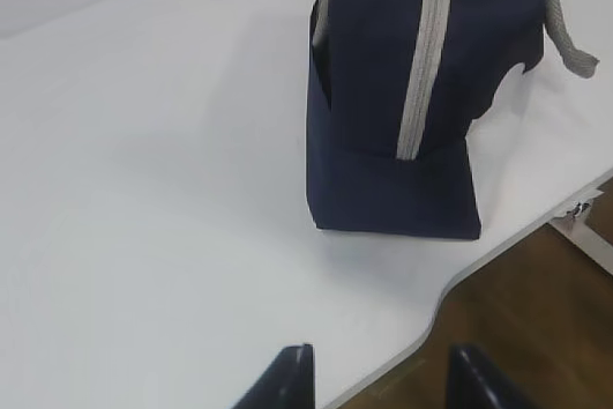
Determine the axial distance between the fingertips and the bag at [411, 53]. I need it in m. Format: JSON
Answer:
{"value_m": 0.247}
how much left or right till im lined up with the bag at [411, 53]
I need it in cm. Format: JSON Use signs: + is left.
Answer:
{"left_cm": -2.1}
